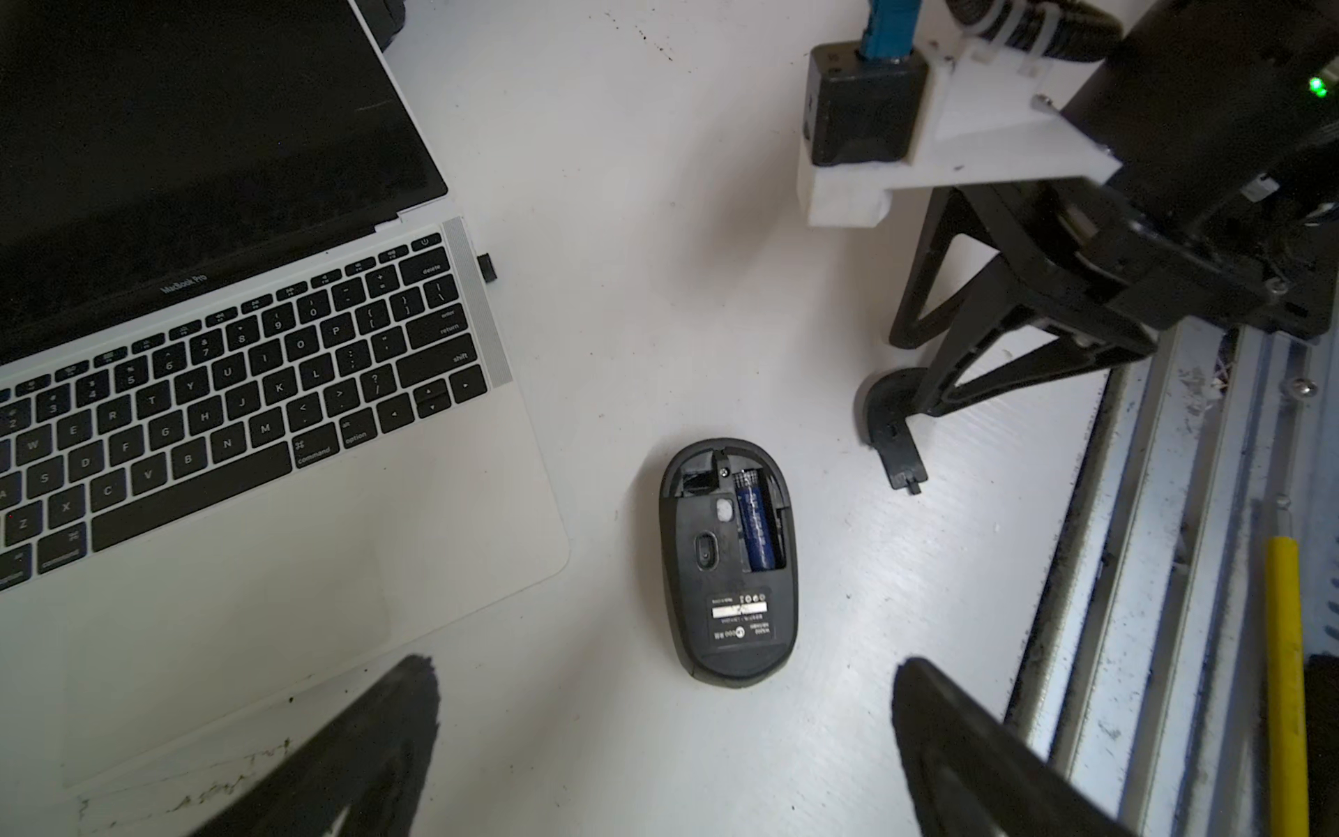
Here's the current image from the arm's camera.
### If a horizontal line swept up the image from its bottom edge, which would it touch first, the laptop @ column 217, row 363 or the black mouse @ column 727, row 565?
The black mouse.

### If a scanner read this picture from top to bottom, which of the laptop @ column 217, row 363 or the black mouse @ column 727, row 565 would get scanned last?
The black mouse.

### Suppose a robot labels objects in order along a horizontal pass, and the laptop @ column 217, row 363 gets a later label than the wireless mouse receiver @ column 488, row 268. Did it start at the left or right?
Right.

### Someone named the side of the laptop @ column 217, row 363 that the wireless mouse receiver @ column 488, row 268 is on and got it right. Which side did they name, left or right?
Right.

